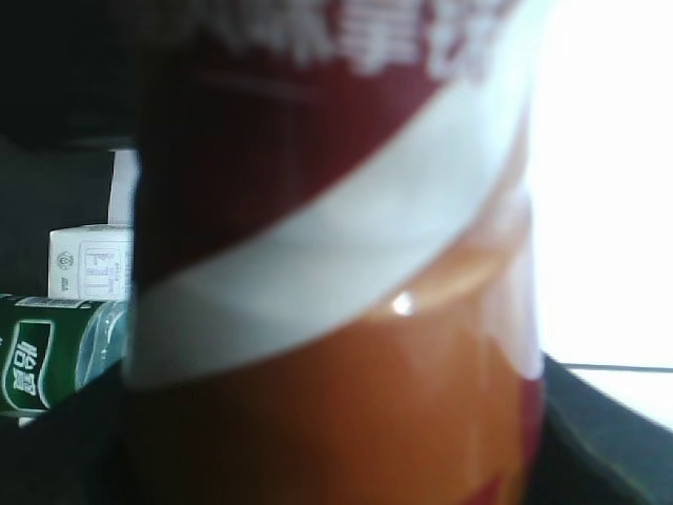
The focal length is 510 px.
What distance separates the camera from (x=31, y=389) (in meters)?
0.231

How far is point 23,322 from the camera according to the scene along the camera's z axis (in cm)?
23.4
